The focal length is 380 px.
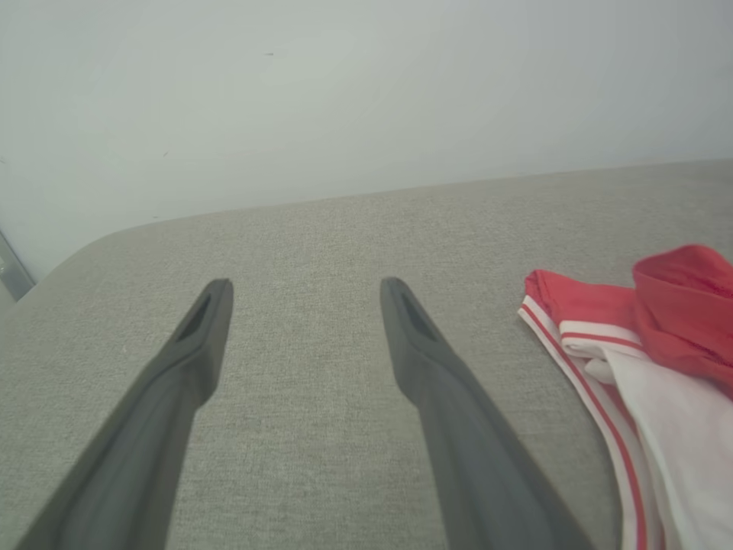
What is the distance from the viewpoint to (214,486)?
0.18m

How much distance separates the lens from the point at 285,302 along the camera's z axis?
0.29 metres

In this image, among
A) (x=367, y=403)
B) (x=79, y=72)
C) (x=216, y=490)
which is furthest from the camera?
(x=79, y=72)

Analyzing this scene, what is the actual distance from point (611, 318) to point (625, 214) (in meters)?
0.18

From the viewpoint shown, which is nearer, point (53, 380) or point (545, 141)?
point (53, 380)

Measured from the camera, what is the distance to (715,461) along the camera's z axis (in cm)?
16.2

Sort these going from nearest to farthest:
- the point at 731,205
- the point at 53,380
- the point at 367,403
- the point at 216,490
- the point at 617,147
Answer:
the point at 216,490, the point at 367,403, the point at 53,380, the point at 731,205, the point at 617,147

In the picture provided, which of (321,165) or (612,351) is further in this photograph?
(321,165)

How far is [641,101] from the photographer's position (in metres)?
0.58

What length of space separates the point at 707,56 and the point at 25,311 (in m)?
0.92

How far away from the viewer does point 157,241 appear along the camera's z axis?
0.41 m

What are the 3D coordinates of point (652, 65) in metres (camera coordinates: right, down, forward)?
(0.408, -0.299, 0.548)

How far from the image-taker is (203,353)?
78mm

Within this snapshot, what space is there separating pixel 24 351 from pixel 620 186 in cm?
58.3

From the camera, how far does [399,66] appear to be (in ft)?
1.74

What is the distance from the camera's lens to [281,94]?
0.54 m

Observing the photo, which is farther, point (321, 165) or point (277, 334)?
point (321, 165)

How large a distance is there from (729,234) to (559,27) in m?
0.37

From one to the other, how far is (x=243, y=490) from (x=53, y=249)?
2.617 feet

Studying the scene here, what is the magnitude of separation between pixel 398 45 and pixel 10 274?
2.847ft

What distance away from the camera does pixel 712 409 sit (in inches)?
6.90

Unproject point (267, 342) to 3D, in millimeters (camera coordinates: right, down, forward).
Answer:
(-68, 47, 254)

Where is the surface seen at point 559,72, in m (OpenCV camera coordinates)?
(0.275, -0.291, 0.546)
